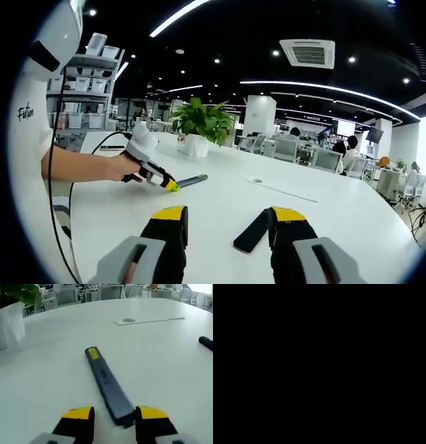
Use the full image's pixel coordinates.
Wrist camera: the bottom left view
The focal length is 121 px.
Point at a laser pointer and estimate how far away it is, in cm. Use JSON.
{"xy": [108, 383], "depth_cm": 14.4}
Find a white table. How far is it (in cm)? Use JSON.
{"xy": [24, 381], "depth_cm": 16.3}
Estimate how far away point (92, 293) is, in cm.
251.0
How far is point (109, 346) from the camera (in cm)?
24.5
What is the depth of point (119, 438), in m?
0.10
